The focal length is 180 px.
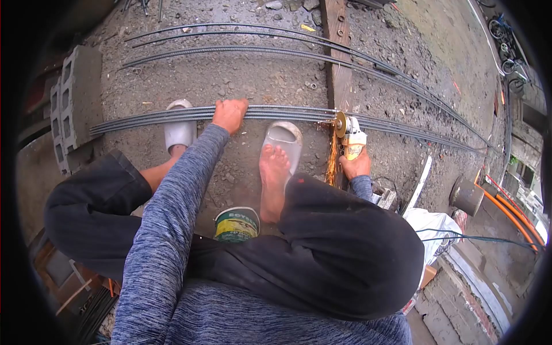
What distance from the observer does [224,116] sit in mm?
398

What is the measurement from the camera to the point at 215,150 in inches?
13.47

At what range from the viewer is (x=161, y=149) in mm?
516

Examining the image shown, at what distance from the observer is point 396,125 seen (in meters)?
0.67

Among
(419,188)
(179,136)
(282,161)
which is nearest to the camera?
(179,136)

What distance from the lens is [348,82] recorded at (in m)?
0.50

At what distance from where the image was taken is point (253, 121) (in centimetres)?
55.2

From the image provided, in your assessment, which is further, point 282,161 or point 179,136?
point 282,161

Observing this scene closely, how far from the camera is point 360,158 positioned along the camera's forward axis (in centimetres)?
49.9

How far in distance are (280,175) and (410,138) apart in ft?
2.24

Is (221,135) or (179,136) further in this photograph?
(179,136)

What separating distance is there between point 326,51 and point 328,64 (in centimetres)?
5.2

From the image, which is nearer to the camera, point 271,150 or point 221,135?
point 221,135

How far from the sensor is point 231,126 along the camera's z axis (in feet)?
1.32

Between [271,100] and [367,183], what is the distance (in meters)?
0.40

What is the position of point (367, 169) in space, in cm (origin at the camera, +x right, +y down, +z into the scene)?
(24.8, -1.2, 49.7)

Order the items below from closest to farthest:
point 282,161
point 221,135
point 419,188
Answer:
point 221,135 < point 282,161 < point 419,188

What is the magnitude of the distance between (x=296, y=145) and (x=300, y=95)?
17.1cm

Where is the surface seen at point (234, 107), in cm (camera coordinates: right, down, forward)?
(-12.8, -16.5, 41.0)

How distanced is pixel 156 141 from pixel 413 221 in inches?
46.76

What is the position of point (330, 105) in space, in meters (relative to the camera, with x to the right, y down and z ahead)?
(0.152, -0.227, 0.546)

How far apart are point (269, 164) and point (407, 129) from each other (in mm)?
685

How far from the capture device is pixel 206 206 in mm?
633
